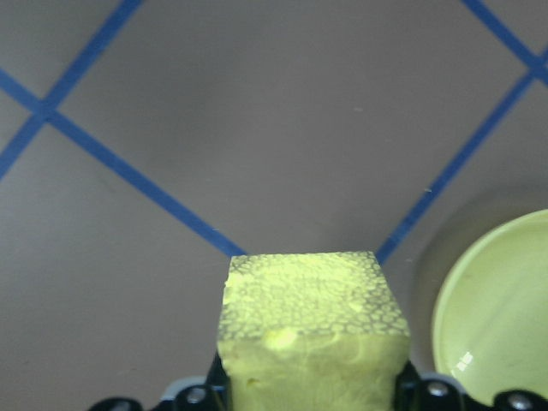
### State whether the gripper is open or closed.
Unclear, the jaw tips are hidden

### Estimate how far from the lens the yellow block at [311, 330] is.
0.120 meters

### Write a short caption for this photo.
Yellow-green block above a blue-lined grey surface

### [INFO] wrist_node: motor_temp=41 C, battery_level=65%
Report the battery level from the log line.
The battery level is 65%.

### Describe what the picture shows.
A yellow-green block with a mottled top is close to the camera at the gripper, above a grey surface with crossing blue lines and a pale yellow-green round dish at the right.

